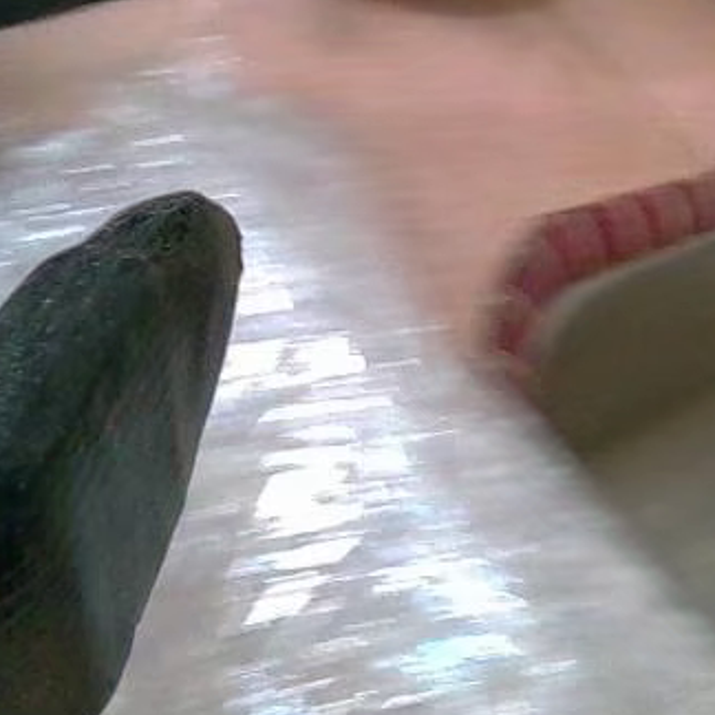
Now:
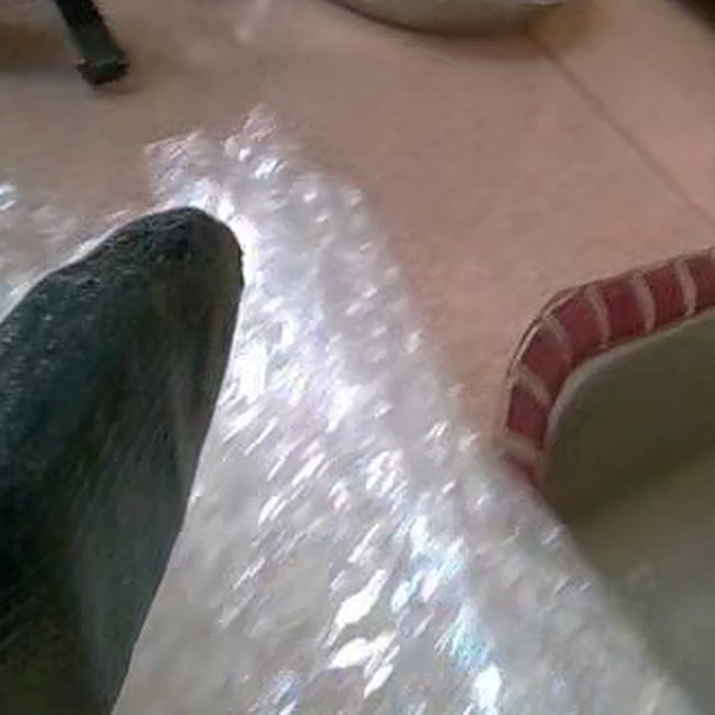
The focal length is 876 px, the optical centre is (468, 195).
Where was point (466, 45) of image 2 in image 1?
out of view
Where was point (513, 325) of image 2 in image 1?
[493, 261]
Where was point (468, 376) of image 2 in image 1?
[447, 311]
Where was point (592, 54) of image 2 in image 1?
out of view
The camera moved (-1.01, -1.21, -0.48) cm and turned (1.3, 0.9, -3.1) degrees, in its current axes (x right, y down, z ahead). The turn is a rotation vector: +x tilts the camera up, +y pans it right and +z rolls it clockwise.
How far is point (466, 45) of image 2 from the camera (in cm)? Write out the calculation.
Match in image 1: out of view, so can't triangulate
Depth by eye: about 33.9 cm
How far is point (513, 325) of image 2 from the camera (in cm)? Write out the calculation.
Match in image 1: (493, 261)
Lens distortion: small
Corrected for the turn = (493, 261) rotated by (-1.3, -0.9, 3.1) degrees = (475, 282)
Shift in y = 282 - 325 = -43 px
Pixels from centre = 282 - 195 = 87 px
Depth = (focal length * move down - pixels from centre * move ahead) / shift = (876 * (-1.21) - 87 * (-0.48)) / (-43) = (-1059.96 - (-41.76)) / (-43) = -1018.2 / (-43) = 23.7 cm
